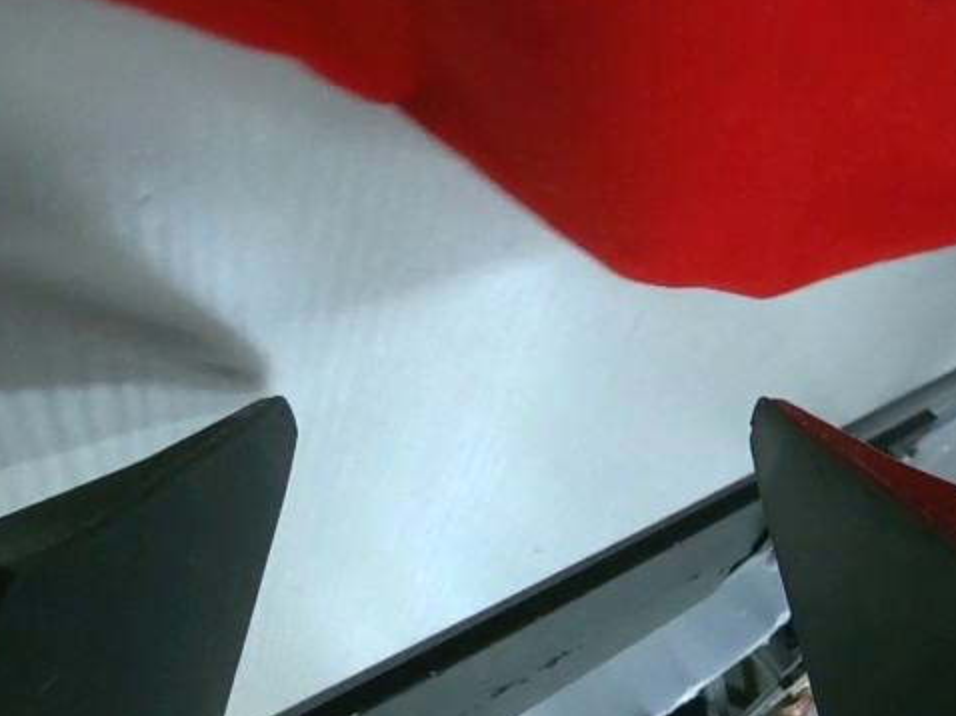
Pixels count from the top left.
The remaining forward travel before the fingers are even with the red cloth at (769,61) is 2 in.
To line the gripper up with the red cloth at (769,61), it needs to move 2 in right.
